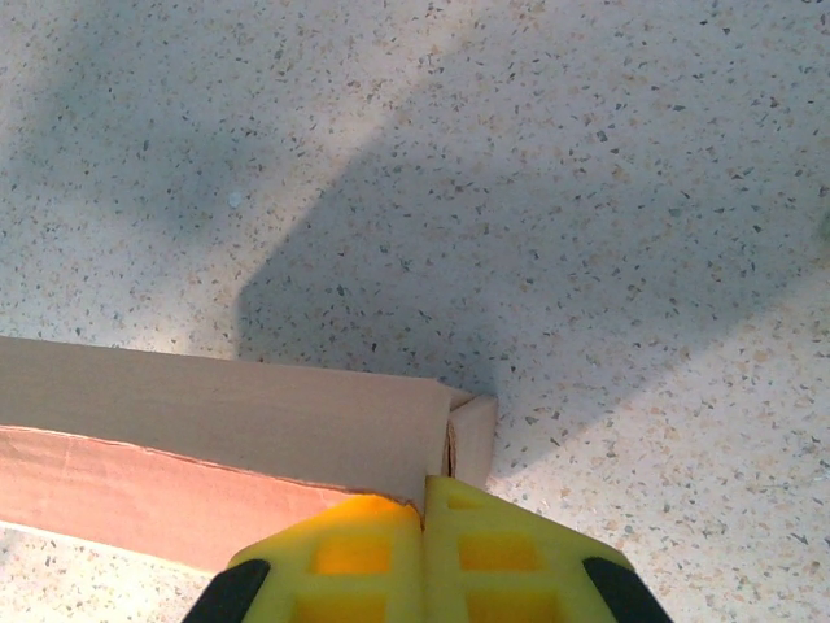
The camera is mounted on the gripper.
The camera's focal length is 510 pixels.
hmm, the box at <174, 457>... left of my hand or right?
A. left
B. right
A. left
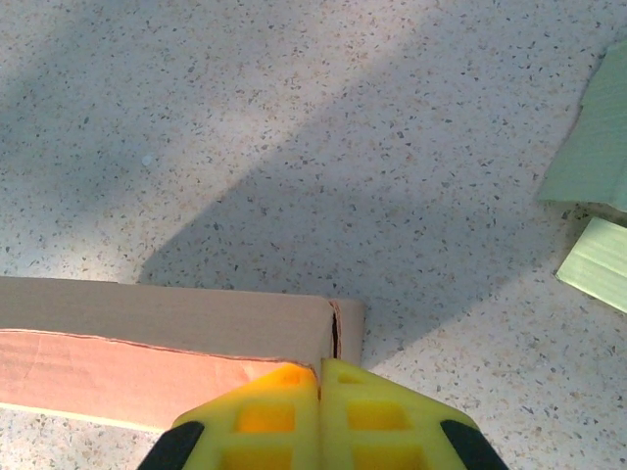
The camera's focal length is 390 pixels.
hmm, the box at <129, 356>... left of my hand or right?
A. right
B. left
B. left
